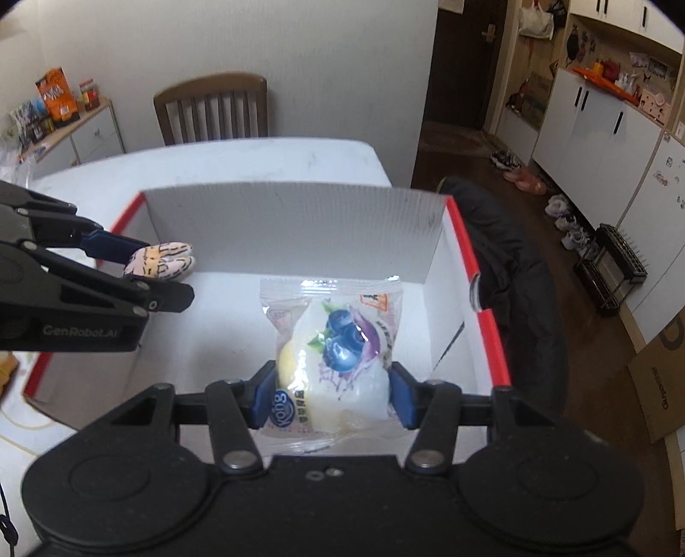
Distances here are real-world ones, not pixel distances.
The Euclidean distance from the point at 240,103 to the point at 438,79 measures 6.8 feet.
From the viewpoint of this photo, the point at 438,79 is 7.2 feet away.
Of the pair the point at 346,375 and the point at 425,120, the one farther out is the point at 425,120.
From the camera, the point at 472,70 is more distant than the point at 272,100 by 3.6 feet.
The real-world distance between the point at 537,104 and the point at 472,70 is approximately 2.4 feet.
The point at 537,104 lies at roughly 5.7 feet from the camera.
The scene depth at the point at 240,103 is 3.3 feet.
